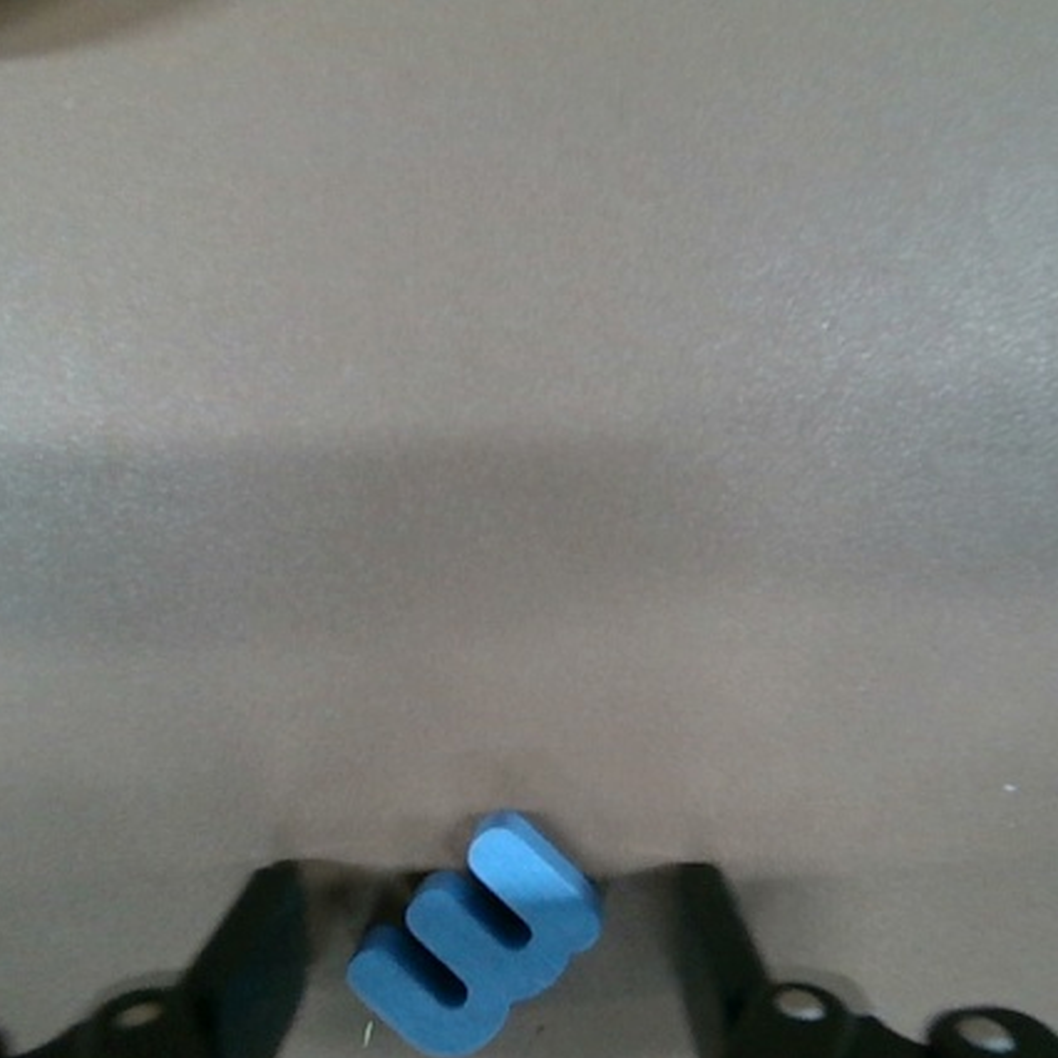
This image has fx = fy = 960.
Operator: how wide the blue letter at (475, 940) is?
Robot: About 0.024 metres.
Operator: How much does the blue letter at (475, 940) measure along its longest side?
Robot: About 0.038 metres.
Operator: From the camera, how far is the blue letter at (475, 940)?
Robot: About 0.145 metres.
